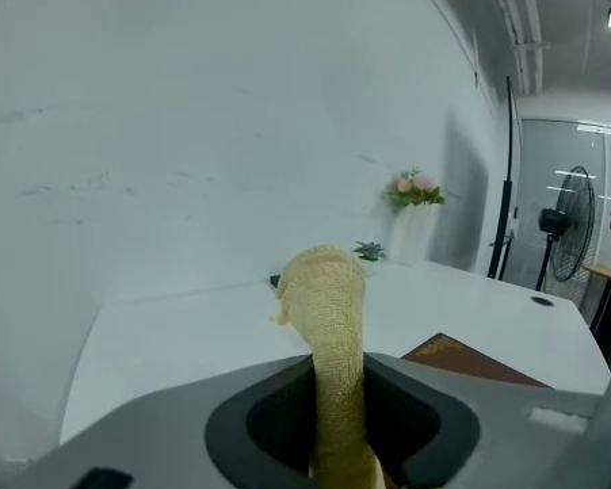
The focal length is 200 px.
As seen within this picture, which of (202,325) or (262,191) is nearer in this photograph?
(202,325)

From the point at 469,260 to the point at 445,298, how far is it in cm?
164.5

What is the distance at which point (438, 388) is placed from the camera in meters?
0.054

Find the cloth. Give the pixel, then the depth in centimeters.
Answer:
[329,306], 9.8 centimeters

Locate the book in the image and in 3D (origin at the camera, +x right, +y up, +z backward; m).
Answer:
(477, 362), at (0.151, -0.108, -0.128)

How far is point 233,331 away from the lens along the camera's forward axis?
0.857 ft

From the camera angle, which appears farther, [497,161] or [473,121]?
[497,161]

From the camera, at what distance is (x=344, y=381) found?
0.081 m

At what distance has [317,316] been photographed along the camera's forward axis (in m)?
0.098

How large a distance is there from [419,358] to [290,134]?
43.2cm

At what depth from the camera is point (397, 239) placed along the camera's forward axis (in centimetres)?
66.6

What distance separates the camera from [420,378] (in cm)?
6.4

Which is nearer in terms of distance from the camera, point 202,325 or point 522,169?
point 202,325

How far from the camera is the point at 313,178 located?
44.9 cm

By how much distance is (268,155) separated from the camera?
0.384 metres

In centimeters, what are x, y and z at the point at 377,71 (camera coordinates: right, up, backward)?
(19.4, 52.4, -47.9)

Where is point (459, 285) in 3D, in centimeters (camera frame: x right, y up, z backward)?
(40.9, -11.0, -44.5)

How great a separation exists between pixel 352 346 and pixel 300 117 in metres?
0.445

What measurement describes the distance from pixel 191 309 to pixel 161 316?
46 millimetres
